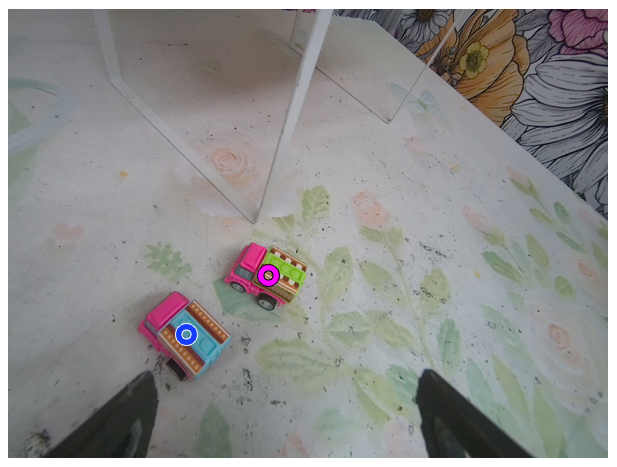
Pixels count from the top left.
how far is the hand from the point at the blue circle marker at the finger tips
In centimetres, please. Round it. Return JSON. {"result_cm": 7}
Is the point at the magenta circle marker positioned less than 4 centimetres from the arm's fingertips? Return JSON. {"result": false}
